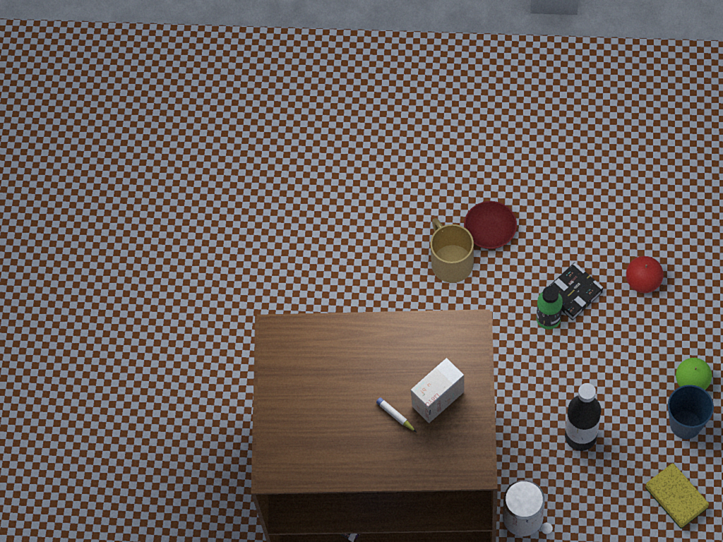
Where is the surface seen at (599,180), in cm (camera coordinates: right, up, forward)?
(47.0, 18.0, 396.3)

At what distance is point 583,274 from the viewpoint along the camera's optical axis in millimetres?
3850

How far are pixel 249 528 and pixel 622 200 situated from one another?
97.8 cm

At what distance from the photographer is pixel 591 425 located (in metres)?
3.611

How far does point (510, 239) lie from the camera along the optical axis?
388.4cm

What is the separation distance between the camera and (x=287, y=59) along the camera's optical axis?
13.502ft

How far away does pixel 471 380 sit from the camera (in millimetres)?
3317

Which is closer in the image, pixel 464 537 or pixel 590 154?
pixel 464 537

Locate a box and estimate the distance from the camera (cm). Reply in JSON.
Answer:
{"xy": [437, 390], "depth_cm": 323.0}

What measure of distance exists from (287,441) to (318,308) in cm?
62.7

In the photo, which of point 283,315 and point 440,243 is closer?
point 283,315

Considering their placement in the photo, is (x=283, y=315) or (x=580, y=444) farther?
(x=580, y=444)

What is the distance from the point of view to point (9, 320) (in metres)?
3.902

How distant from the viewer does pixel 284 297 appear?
389.2 centimetres

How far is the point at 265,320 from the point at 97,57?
100.1cm

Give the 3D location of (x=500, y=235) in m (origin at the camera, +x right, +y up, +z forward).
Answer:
(0.272, 0.070, 3.919)

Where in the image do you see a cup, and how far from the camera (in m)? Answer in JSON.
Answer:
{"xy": [689, 411], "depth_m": 3.747}

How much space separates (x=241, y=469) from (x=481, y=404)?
0.637m

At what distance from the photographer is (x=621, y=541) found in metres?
3.654
